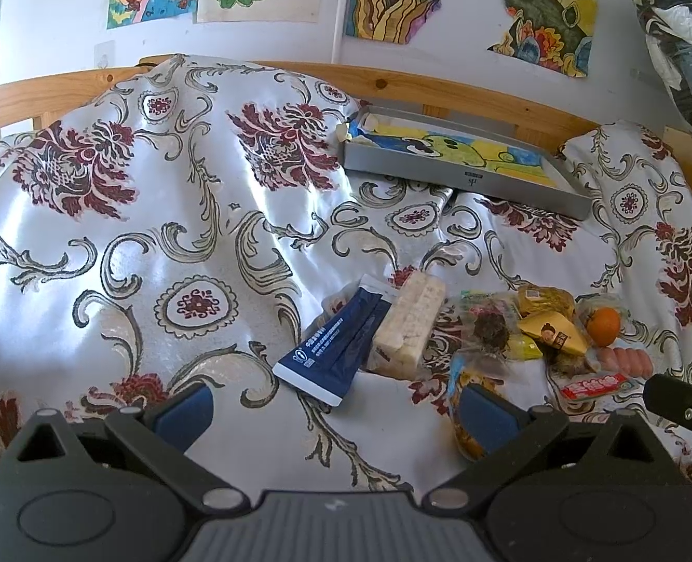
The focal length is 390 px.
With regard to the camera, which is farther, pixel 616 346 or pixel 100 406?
pixel 616 346

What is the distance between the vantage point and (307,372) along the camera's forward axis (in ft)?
0.742

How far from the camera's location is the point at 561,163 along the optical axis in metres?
0.594

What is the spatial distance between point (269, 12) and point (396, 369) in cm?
73.0

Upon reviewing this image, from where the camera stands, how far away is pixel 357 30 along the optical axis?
0.639 m

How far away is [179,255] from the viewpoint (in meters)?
0.316

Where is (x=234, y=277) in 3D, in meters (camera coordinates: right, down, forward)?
(-0.093, -0.003, 0.312)

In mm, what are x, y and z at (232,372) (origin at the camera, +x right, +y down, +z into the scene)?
(-69, 55, 221)

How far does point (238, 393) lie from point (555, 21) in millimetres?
873

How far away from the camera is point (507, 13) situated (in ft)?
1.934

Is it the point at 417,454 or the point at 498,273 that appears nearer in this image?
the point at 417,454

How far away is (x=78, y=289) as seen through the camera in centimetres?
21.8

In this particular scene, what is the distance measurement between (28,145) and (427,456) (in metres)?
0.399

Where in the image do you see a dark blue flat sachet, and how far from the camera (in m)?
(334, 343), 0.261 m

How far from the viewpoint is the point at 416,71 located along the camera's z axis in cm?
67.5

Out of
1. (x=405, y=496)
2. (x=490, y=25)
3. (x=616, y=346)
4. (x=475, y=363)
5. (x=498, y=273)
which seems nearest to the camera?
(x=405, y=496)

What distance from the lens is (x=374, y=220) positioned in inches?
16.50

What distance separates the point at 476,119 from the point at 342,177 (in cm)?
35.0
